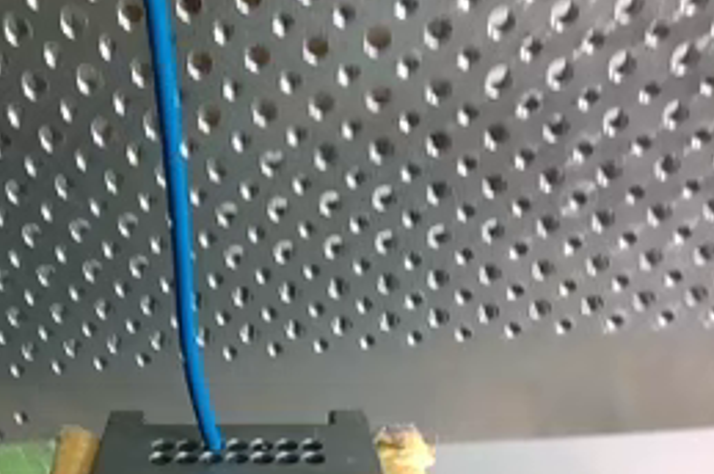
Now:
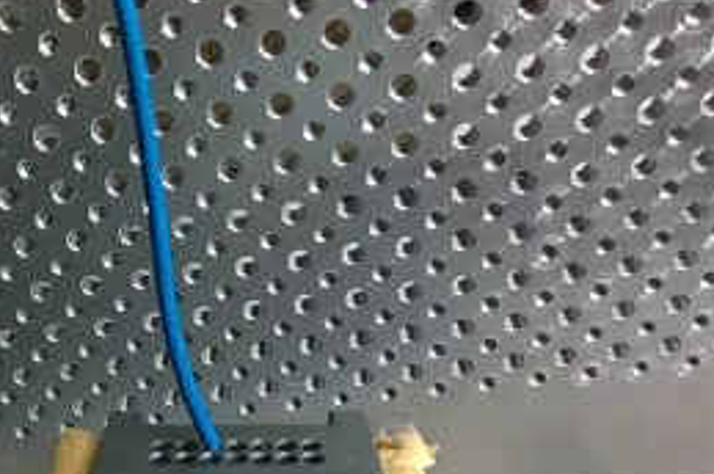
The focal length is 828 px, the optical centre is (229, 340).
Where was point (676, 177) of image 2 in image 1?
[709, 125]
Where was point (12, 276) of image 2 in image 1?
[52, 216]
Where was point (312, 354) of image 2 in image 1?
[340, 297]
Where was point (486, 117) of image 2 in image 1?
[521, 60]
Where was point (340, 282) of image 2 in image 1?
[370, 225]
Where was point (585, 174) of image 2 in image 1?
[618, 121]
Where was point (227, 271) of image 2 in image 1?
[260, 212]
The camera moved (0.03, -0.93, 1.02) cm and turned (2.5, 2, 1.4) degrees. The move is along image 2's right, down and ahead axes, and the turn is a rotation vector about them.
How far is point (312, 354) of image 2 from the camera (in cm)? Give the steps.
In image 1: (340, 297)
Lens distortion: small
Corrected for the turn = (340, 297) rotated by (-2.5, -2, -1.4) degrees = (310, 331)
Parallax in y = 331 − 354 = -23 px
Pixels from centre = 331 − 340 = -9 px
Depth = (focal length × move down − pixels from centre × move ahead) / parallax = (828 × (-0.93) − (-9) × 1.02) / (-23) = (-770.04 − (-9.18)) / (-23) = -760.86 / (-23) = 33.1 cm
